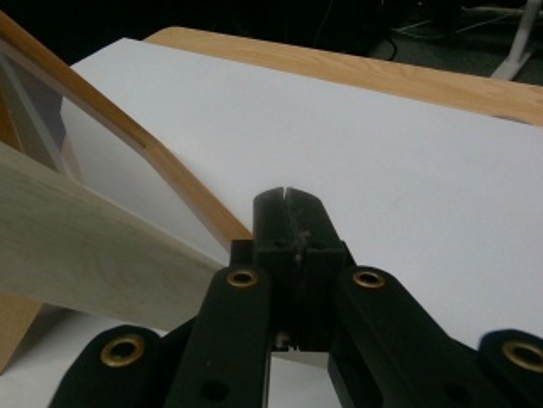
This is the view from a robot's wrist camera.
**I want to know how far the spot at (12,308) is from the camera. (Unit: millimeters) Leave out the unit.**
192

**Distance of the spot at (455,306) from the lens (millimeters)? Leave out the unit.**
209

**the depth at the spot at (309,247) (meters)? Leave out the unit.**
0.080

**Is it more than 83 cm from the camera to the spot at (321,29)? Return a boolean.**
True

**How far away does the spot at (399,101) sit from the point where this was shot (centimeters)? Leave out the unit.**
35.3

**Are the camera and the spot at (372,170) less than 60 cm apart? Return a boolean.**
True

